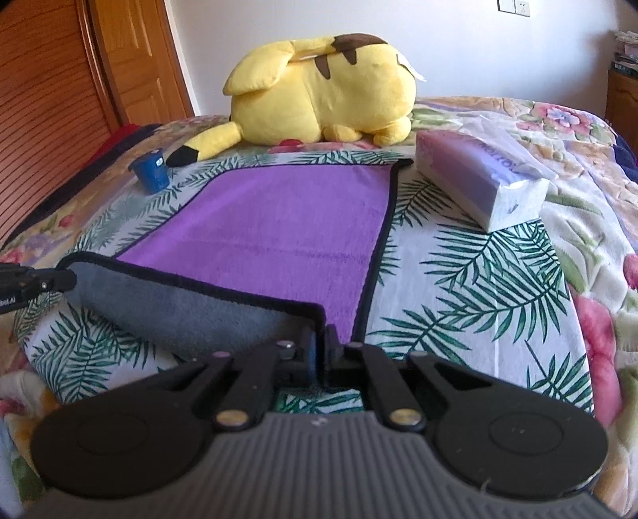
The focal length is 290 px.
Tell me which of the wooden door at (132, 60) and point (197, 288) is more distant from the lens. wooden door at (132, 60)
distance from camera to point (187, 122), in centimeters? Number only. 81.4
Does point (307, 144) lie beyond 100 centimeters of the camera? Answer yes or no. No.
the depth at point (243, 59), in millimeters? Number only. 464
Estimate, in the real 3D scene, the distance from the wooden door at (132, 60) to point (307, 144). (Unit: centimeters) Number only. 142.4
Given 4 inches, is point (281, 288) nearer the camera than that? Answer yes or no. No.
